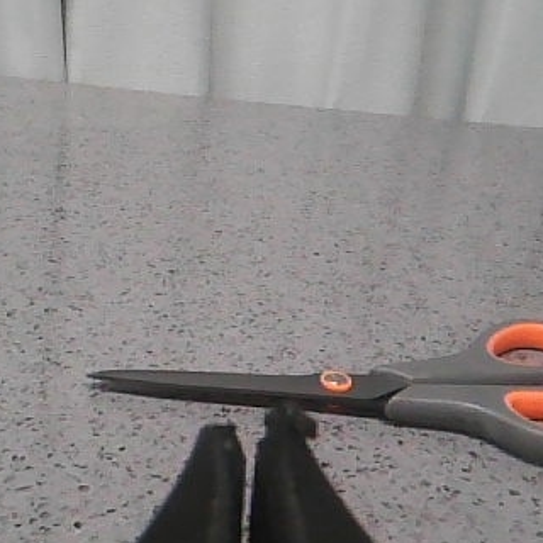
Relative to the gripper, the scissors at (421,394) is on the right.
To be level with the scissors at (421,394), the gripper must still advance 144 mm.
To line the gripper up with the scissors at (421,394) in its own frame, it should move 58 mm right and 70 mm down.
